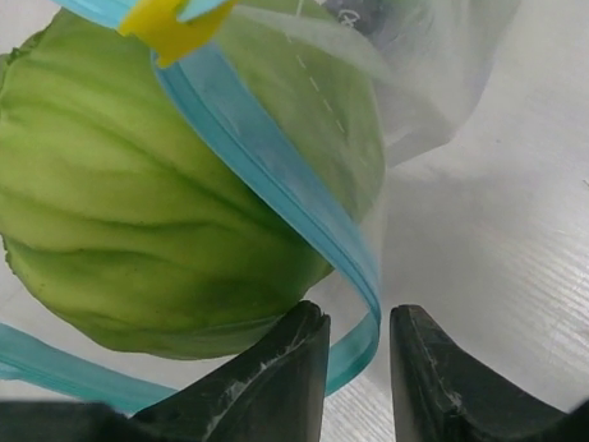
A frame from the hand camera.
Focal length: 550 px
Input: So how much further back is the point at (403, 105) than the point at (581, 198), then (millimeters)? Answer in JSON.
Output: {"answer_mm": 38}
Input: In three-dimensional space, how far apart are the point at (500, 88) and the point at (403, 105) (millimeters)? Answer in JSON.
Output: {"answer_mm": 46}
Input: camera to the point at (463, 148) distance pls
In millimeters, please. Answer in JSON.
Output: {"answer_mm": 250}
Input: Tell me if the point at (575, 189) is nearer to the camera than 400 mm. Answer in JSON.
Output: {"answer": true}
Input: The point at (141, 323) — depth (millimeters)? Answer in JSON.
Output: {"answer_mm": 130}
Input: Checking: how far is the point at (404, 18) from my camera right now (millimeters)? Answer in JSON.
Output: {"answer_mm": 256}
